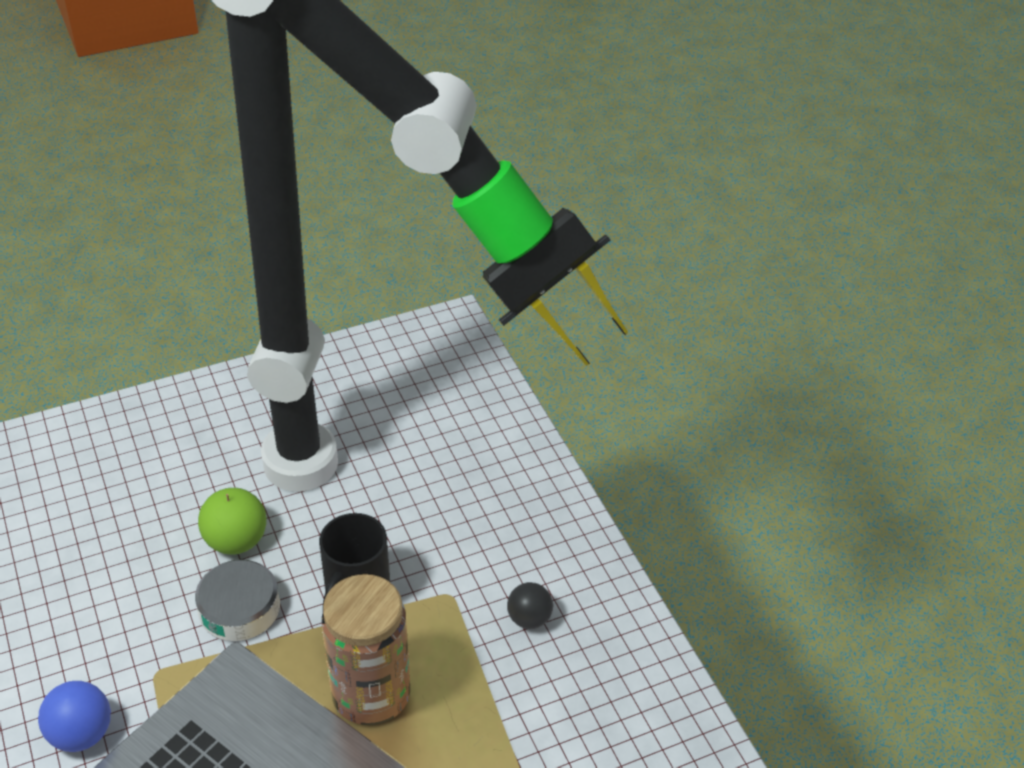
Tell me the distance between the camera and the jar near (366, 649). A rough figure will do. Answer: 4ft, roughly.
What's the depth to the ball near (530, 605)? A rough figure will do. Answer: About 5ft from the camera.
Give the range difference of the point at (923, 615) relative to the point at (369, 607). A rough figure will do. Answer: by 4ft
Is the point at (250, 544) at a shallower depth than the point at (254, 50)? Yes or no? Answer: No.
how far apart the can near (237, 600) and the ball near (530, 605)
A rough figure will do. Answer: 1ft or so.
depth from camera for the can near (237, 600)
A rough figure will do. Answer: About 5ft.
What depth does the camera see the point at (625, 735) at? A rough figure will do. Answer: Estimated at 4ft.
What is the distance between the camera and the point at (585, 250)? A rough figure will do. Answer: It's 4ft away.
